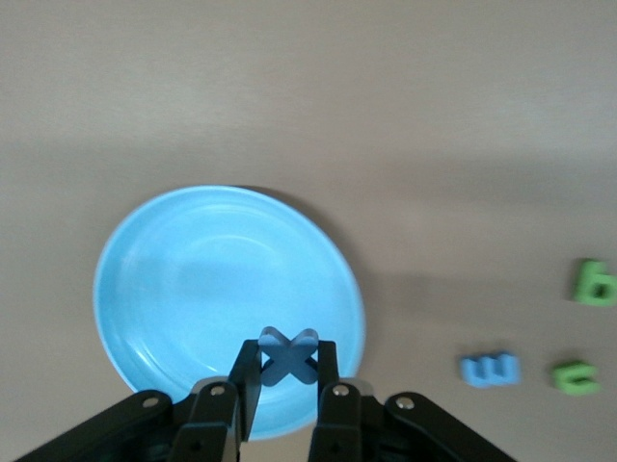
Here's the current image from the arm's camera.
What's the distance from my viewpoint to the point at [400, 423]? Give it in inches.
The camera is 4.1 in from the point at [400, 423].
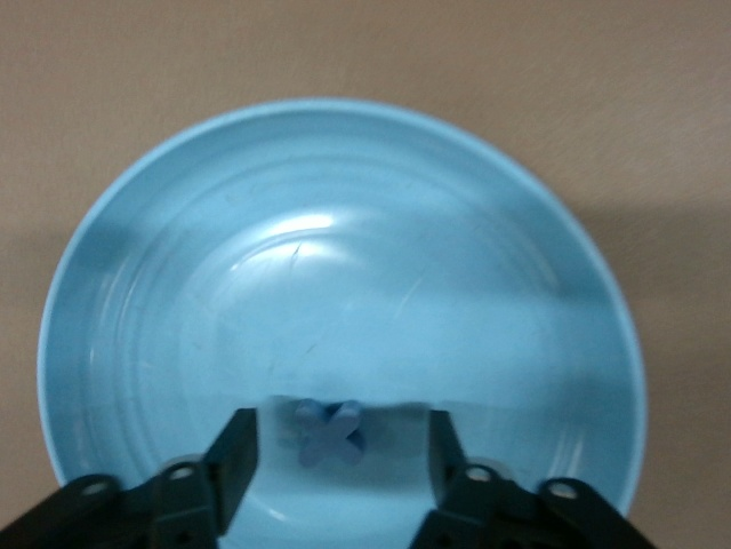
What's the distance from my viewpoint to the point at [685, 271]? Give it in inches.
The camera is 5.9 in from the point at [685, 271].
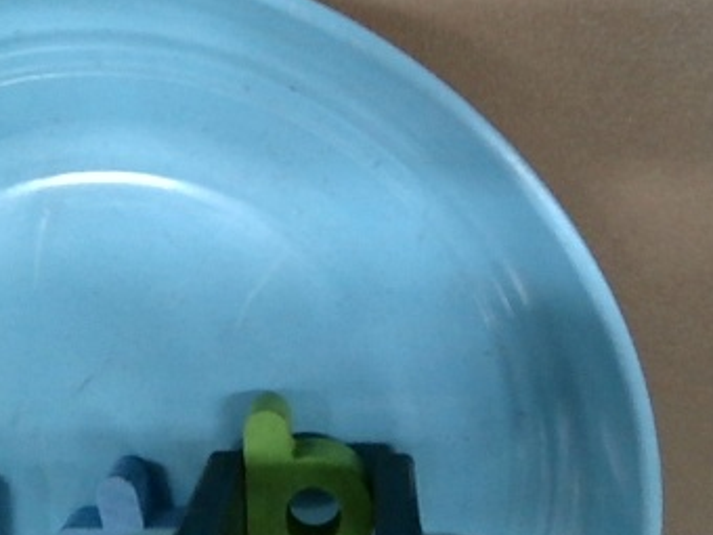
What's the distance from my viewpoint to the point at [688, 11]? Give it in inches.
The camera is 5.5 in from the point at [688, 11].
